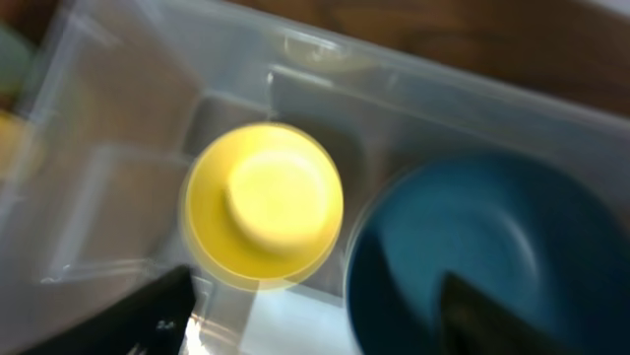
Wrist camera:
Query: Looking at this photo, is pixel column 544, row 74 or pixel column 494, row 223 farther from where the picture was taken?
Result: Pixel column 544, row 74
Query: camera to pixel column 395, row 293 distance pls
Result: About 21.8 cm
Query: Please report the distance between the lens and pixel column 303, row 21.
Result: About 30.7 cm
